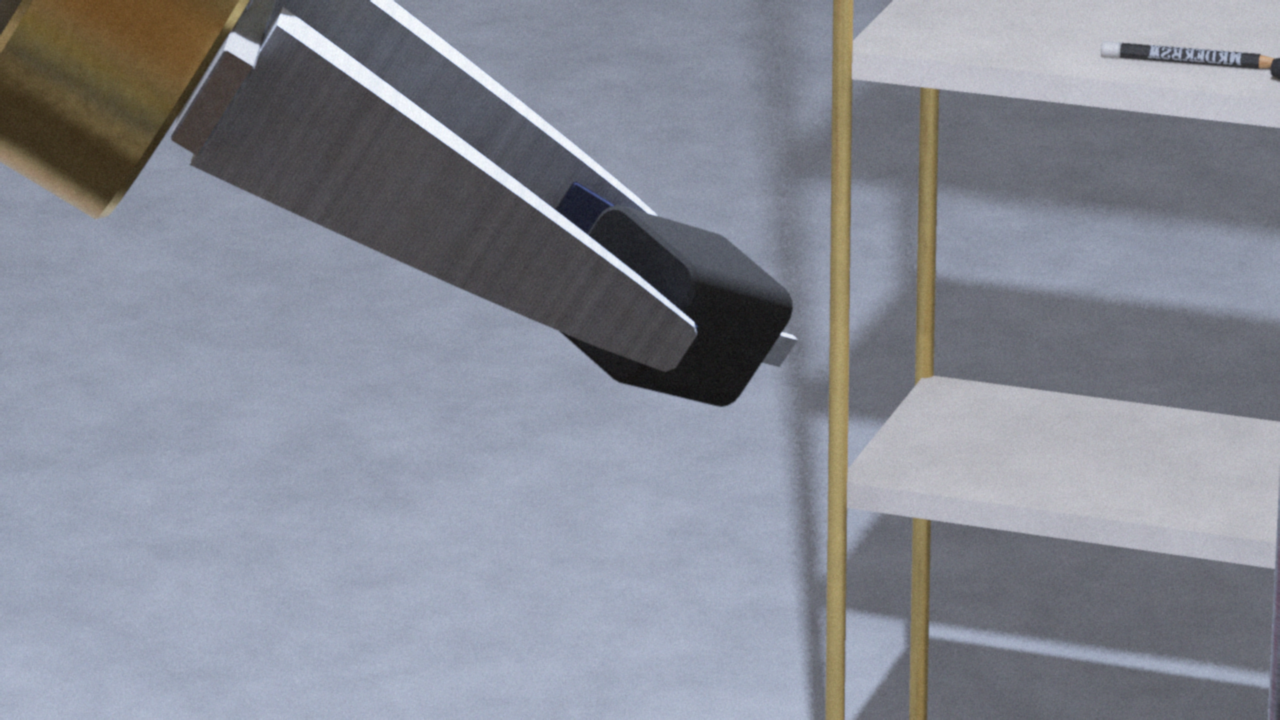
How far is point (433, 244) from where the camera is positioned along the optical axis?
0.888 meters

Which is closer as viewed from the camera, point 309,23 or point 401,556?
point 309,23

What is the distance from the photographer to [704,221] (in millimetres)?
3866

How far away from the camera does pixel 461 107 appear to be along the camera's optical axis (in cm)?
94.7

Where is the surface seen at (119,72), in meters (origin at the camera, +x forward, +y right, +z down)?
(0.875, -0.090, -0.050)

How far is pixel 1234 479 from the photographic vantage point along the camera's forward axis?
9.053 ft

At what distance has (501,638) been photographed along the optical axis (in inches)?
125.42

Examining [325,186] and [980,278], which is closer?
[325,186]

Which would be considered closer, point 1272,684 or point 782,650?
point 1272,684

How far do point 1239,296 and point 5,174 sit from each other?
973 millimetres

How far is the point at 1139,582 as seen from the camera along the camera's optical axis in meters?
3.259

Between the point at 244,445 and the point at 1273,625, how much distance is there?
87.31 inches

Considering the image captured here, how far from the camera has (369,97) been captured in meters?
0.878

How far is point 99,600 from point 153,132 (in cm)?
238.3

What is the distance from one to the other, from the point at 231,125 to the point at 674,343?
3.48 inches

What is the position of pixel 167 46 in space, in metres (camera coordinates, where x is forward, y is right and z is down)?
(0.874, -0.081, -0.054)

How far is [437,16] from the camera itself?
432.4 cm
